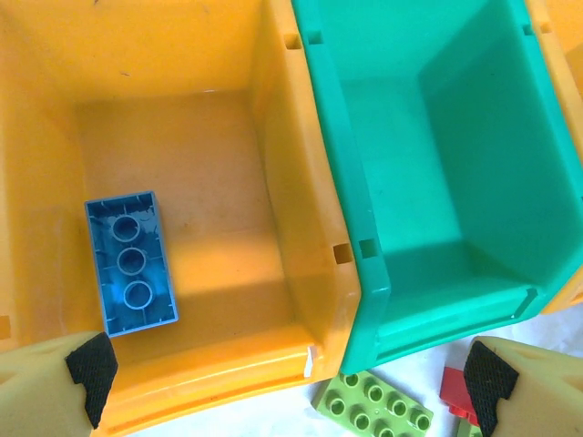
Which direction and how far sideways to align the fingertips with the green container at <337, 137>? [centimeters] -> Right by 1.9cm.
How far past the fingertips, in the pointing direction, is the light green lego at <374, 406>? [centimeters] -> 6.2cm.
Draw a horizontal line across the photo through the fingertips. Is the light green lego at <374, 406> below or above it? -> Below.
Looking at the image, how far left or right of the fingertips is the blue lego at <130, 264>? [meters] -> Left by 0.074m.
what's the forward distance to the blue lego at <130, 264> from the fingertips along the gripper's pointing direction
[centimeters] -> 7.3cm.
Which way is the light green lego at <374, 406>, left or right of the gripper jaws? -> Right.
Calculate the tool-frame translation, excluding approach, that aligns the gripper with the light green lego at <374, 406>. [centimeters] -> Right by 4.8cm, down by 10.4cm.
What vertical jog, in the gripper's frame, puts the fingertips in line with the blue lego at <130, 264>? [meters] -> Down by 0.020m.
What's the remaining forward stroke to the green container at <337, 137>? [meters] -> 0.071m.
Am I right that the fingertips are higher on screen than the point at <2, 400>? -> Yes.
